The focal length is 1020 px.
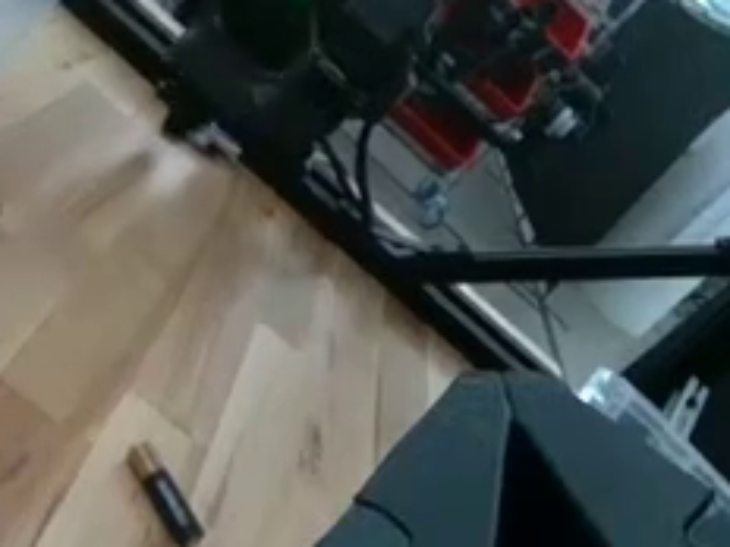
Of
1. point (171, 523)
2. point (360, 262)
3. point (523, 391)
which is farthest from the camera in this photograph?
point (360, 262)

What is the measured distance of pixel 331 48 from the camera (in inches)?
28.24

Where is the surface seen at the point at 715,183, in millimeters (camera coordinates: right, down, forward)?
(1657, -423, 4708)

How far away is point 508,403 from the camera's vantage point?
0.095 meters

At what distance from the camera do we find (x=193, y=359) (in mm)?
506

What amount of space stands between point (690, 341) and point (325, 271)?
12.37 inches

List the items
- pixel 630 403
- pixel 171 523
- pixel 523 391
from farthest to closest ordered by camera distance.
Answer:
pixel 630 403
pixel 171 523
pixel 523 391

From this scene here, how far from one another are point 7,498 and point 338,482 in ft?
0.671

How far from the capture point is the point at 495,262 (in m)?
0.816

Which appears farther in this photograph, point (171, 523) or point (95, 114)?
point (95, 114)

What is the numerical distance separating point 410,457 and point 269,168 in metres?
0.719

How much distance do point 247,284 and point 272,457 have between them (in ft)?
0.505

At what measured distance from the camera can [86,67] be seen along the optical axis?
2.278ft

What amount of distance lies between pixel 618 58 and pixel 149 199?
4485 mm

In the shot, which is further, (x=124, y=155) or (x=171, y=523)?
(x=124, y=155)

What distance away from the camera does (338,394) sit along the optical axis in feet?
1.958

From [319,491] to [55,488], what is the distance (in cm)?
16.3

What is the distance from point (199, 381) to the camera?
49.3cm

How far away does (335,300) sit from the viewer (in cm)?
71.0

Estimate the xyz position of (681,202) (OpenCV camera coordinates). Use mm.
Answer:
(1506, -337, 4759)

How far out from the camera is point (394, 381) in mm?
682

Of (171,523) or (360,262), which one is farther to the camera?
(360,262)

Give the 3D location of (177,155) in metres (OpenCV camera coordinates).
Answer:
(-0.126, -0.080, 0.696)
